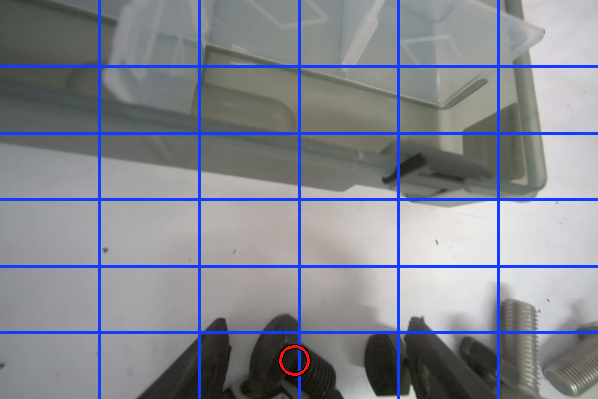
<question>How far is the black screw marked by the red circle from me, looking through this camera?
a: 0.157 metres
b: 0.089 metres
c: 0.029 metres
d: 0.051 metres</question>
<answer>b</answer>
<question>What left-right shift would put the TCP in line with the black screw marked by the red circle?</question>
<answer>0.008 metres left</answer>
